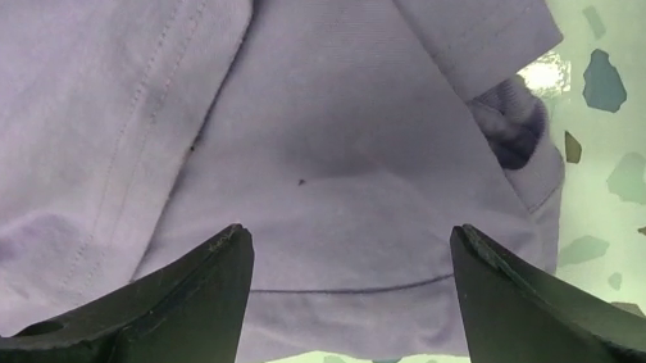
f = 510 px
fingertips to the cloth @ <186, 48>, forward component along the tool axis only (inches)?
1.9 inches.
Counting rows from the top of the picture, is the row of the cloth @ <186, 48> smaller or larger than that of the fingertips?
Smaller.
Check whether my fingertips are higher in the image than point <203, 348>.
Yes.
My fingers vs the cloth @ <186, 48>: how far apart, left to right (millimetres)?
51 millimetres left.
